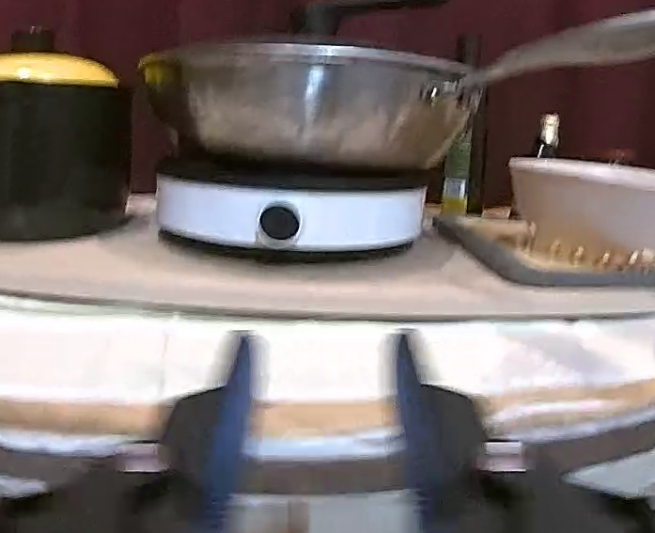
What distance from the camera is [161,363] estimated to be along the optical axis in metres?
0.357

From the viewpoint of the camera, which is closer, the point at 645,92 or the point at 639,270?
the point at 639,270

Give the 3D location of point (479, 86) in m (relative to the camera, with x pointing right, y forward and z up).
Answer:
(0.119, 0.424, 0.138)

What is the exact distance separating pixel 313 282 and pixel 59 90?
0.923 ft

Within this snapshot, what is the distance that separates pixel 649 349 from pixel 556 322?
0.077m

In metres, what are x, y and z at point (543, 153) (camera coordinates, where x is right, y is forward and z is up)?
(0.303, 0.761, 0.153)

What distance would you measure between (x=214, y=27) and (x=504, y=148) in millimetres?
471

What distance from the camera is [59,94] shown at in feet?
1.503

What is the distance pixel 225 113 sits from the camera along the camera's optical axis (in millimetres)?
427

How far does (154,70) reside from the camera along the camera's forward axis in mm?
454

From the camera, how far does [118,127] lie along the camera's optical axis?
535mm

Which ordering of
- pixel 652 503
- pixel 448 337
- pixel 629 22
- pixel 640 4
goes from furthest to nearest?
1. pixel 640 4
2. pixel 448 337
3. pixel 629 22
4. pixel 652 503

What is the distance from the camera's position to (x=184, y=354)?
366 mm

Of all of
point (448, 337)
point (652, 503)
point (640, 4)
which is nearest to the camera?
point (652, 503)

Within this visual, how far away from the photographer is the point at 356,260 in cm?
49.1

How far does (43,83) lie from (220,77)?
0.566 feet

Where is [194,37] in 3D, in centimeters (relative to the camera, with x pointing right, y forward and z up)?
(-19.5, 78.0, 33.0)

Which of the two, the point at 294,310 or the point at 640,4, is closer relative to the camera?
the point at 294,310

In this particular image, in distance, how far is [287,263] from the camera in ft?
1.514

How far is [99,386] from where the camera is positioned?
0.338 meters

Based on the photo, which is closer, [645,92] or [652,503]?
[652,503]

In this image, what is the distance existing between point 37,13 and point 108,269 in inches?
22.54

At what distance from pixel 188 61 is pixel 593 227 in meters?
0.354
